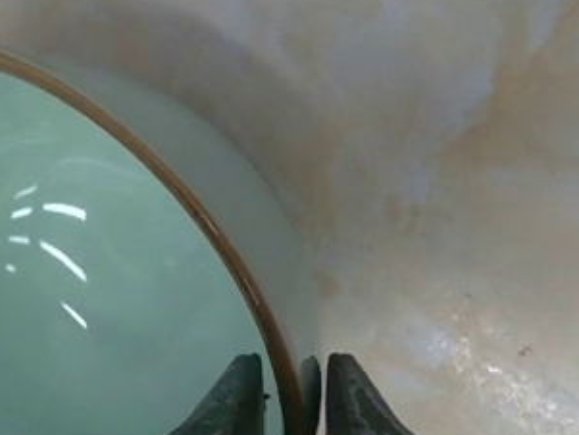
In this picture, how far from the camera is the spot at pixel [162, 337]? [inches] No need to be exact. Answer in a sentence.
It's roughly 7 inches from the lens.
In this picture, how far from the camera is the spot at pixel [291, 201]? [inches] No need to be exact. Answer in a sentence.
It's roughly 7 inches from the lens.
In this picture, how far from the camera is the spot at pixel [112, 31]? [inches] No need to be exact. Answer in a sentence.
It's roughly 8 inches from the lens.
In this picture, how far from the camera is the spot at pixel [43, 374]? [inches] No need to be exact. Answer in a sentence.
It's roughly 8 inches from the lens.
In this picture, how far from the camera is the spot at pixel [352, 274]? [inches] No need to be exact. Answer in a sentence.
It's roughly 7 inches from the lens.
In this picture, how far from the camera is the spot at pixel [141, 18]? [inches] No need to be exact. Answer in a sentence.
It's roughly 7 inches from the lens.
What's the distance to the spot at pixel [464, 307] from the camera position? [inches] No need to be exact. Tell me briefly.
Maybe 7 inches.
